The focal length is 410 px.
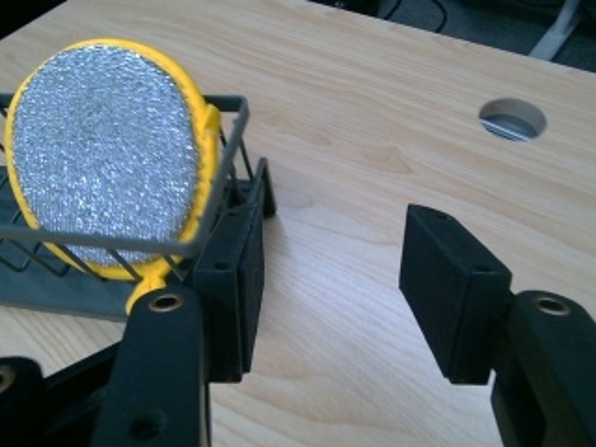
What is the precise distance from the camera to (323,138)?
32.7 centimetres

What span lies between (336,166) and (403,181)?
5.1 cm

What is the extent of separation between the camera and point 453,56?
36.8cm

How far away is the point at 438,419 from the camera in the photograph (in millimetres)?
204

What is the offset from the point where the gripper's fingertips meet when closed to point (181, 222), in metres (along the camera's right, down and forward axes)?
(-0.065, -0.007, 0.081)

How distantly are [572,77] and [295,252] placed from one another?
0.281 metres

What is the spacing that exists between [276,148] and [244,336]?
0.262 m

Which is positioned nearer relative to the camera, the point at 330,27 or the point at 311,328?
the point at 311,328

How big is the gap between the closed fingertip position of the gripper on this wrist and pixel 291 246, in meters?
0.160

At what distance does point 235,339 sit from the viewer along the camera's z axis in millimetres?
76

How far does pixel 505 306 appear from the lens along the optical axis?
0.244 ft

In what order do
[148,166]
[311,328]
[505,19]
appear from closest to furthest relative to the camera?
[148,166]
[311,328]
[505,19]

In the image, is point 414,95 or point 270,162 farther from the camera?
point 414,95

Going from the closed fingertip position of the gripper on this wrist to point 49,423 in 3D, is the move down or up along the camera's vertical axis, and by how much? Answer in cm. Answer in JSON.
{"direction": "down", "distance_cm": 2.3}

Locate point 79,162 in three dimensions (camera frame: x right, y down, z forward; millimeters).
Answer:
(-107, -30, 199)

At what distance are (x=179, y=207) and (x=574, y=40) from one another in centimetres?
167.5

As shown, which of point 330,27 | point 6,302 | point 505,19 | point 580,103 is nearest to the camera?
point 6,302

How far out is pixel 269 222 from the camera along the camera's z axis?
0.286 m

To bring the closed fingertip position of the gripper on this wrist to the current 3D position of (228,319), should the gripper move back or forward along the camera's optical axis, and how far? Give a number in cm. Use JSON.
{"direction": "back", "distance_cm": 3.7}

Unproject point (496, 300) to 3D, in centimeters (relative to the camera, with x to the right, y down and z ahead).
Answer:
(3.7, 1.4, 7.4)

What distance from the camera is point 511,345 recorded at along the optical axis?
69 mm

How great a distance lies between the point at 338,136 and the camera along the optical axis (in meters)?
0.326

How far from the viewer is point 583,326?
63 mm

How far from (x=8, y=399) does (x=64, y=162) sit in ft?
0.570

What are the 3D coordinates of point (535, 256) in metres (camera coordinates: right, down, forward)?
(0.148, 0.020, 0.249)

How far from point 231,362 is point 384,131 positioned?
0.279 m

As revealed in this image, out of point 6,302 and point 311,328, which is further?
point 6,302
